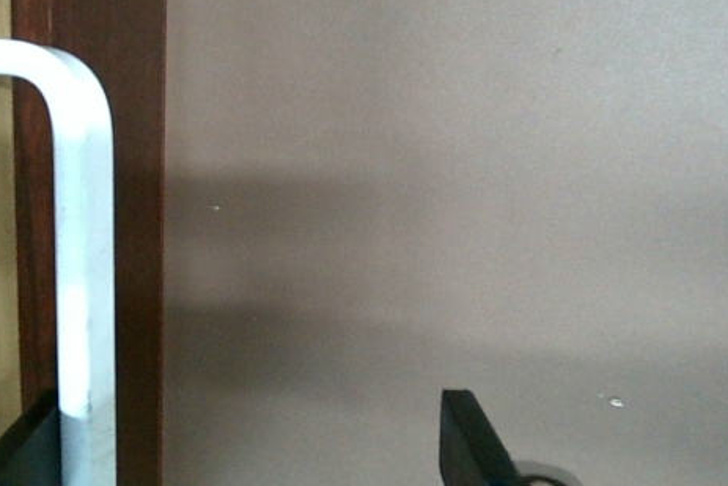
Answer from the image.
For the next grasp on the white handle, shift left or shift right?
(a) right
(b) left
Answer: b
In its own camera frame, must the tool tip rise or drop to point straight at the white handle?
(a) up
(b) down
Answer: a
